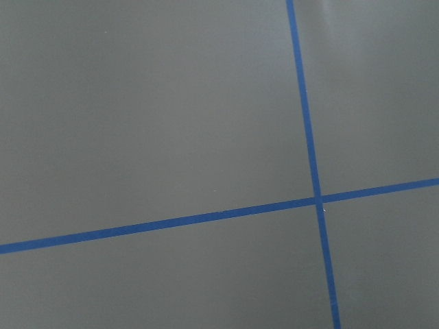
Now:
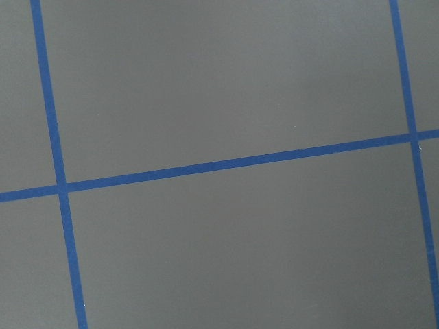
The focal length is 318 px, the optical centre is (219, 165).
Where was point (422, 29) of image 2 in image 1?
[325, 108]
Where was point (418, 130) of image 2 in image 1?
[322, 194]
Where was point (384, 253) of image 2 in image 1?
[294, 305]
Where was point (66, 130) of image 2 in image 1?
out of view
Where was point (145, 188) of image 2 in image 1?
[69, 250]
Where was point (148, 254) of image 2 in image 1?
[70, 315]
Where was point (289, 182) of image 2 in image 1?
[209, 242]
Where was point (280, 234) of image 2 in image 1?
[199, 290]
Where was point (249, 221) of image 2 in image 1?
[170, 279]
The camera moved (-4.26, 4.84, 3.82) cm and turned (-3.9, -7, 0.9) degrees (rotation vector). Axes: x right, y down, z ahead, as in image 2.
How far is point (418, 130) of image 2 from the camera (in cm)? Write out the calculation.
Same point in image 1: (322, 194)
Lens distortion: small
With the camera's turn undone = (322, 194) rotated by (3.9, 7, -0.9) degrees = (367, 171)
Disparity in x = 367 - 418 = -51 px
Pixels from centre = 367 - 219 = 148 px
Depth = (focal length * move right - pixels from centre * move ahead) / disparity = (318 * (-4.26) - 148 * 3.82) / (-51) = (-1354.68 - 565.36) / (-51) = -1920.04 / (-51) = 37.6 cm
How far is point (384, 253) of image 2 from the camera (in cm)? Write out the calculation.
Same point in image 1: (294, 305)
Lens distortion: small
With the camera's turn undone = (294, 305) rotated by (3.9, 7, -0.9) degrees = (336, 283)
Disparity in x = 336 - 384 = -48 px
Pixels from centre = 336 - 219 = 117 px
Depth = (focal length * move right - pixels from centre * move ahead) / disparity = (318 * (-4.26) - 117 * 3.82) / (-48) = (-1354.68 - 446.94) / (-48) = -1801.62 / (-48) = 37.5 cm
